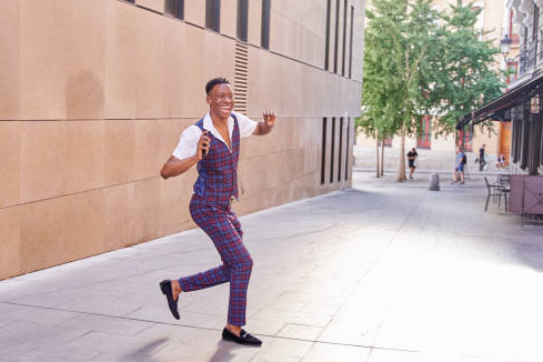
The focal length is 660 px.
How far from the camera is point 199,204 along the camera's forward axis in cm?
457

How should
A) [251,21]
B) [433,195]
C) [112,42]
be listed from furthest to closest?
[433,195] → [251,21] → [112,42]

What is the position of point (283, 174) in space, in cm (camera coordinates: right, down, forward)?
(31, -15, 1662)

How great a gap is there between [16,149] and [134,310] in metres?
2.31

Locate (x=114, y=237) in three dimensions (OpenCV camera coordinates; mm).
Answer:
(-2010, 719, 8528)

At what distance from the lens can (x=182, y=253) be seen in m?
8.40

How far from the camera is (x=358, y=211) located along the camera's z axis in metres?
16.2

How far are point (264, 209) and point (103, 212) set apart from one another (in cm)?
718

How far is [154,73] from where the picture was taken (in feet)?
31.0

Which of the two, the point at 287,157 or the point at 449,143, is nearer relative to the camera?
the point at 287,157

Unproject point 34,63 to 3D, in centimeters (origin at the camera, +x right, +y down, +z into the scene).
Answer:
(-246, -122, 688)

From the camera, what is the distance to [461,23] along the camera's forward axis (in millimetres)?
33865

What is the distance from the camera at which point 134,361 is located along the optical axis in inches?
171

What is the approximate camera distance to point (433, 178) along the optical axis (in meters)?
27.5

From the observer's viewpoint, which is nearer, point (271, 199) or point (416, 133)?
point (271, 199)

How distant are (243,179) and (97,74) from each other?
5856 millimetres

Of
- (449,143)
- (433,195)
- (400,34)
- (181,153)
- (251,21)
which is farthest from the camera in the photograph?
(449,143)

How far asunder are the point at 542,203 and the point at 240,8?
7.34 m

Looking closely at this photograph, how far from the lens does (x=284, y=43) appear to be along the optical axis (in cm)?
1636

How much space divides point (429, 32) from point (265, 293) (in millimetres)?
29519

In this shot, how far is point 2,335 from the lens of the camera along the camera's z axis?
4.82 metres

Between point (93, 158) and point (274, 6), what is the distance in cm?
856

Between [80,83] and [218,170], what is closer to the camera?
[218,170]
